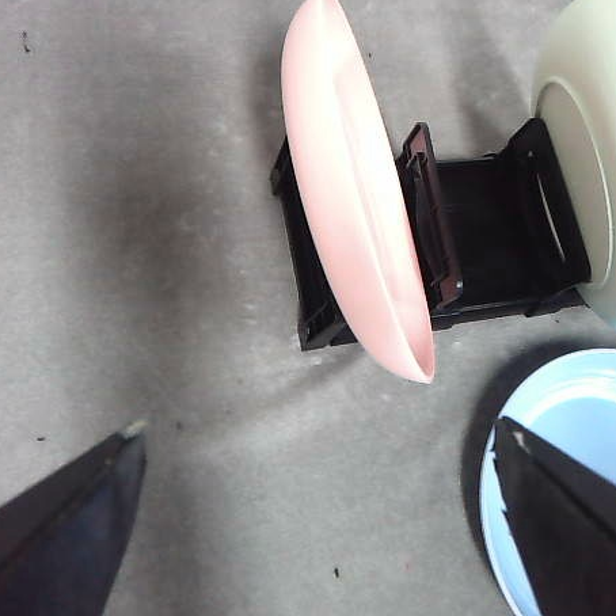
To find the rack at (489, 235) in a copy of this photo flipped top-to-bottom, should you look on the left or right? right
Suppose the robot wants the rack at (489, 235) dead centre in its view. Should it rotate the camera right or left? right
